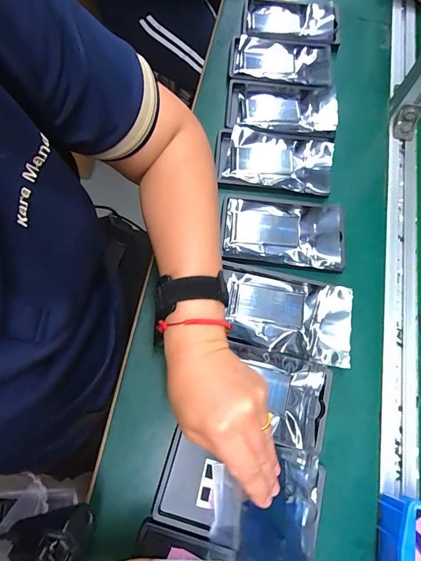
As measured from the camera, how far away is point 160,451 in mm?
375

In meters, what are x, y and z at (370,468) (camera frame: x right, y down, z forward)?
(0.171, 0.201, 0.375)

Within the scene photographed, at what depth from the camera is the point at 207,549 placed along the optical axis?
33.3cm

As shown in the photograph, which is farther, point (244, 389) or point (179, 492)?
point (179, 492)

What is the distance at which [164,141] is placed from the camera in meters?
0.32

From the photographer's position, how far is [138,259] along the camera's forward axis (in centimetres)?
54.5

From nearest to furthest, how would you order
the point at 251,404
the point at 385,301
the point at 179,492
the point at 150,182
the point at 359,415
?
the point at 251,404 → the point at 150,182 → the point at 179,492 → the point at 359,415 → the point at 385,301

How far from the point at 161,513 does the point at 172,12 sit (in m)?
0.98

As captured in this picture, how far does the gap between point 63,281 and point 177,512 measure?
0.26 meters

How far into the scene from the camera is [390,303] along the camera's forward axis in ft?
1.46

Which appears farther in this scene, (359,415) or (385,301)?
(385,301)

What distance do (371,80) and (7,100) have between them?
0.55 metres

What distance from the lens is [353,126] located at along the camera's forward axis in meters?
0.51

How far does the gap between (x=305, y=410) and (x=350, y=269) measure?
192 millimetres

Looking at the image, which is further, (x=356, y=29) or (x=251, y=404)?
(x=356, y=29)

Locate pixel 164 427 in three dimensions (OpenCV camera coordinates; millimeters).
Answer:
(-50, 160, 383)

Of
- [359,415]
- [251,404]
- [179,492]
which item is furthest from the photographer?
[359,415]

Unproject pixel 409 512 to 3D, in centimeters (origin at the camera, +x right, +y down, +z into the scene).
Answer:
(17.7, 20.6, 31.0)

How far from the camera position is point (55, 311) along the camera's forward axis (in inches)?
10.65

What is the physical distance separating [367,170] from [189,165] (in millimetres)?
302

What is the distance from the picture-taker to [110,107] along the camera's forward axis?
0.854 ft

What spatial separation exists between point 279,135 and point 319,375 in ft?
1.08

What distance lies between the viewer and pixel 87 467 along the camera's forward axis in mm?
544
